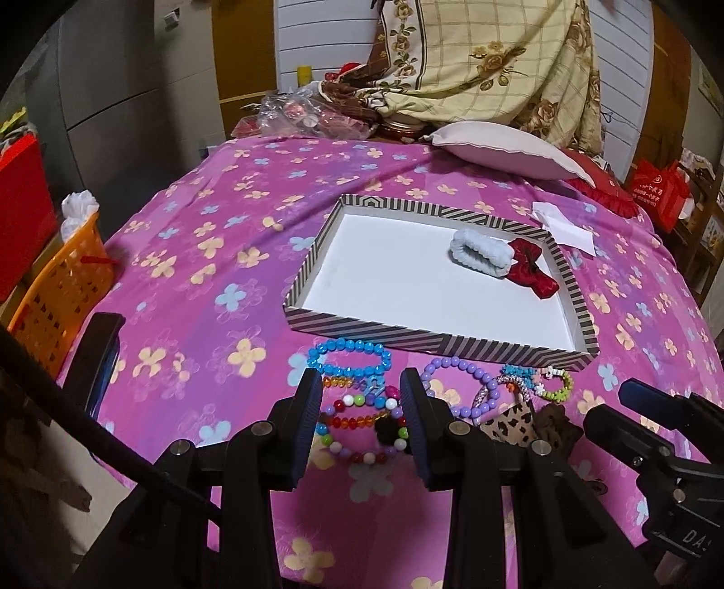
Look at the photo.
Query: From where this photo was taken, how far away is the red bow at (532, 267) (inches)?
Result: approx. 12.7 inches
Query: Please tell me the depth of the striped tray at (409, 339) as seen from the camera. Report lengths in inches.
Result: approx. 9.6 inches
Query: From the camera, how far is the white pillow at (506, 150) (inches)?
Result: approx. 18.5 inches
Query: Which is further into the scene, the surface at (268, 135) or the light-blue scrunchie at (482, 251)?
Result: the surface at (268, 135)
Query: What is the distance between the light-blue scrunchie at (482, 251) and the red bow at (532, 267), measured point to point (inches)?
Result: approx. 3.3 inches
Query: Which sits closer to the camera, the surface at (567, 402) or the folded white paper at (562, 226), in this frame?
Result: the surface at (567, 402)
